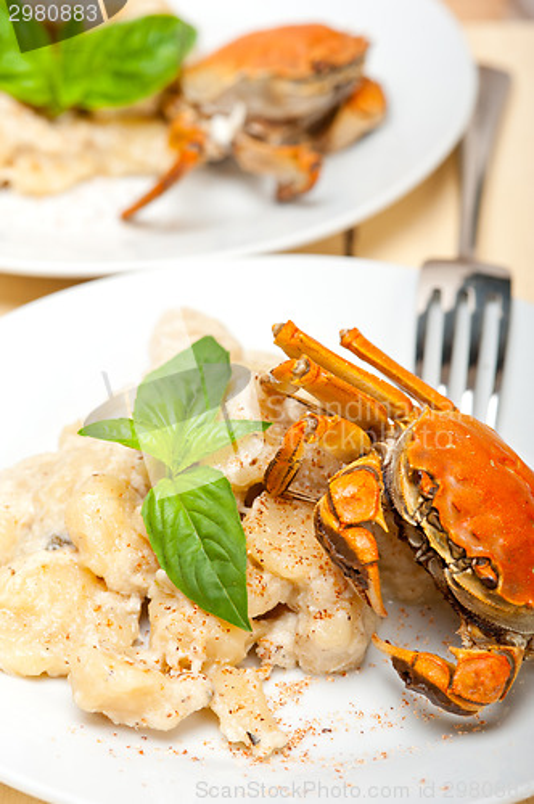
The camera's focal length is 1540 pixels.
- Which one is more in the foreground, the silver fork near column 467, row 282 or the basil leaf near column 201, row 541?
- the basil leaf
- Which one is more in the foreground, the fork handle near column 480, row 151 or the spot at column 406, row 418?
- the spot at column 406, row 418
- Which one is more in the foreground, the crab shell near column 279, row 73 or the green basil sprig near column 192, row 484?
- the green basil sprig
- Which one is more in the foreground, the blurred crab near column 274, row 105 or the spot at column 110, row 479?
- the spot at column 110, row 479
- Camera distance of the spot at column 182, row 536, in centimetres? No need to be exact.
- 39 cm
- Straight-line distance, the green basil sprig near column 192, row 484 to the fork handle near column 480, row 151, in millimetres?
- 244 mm
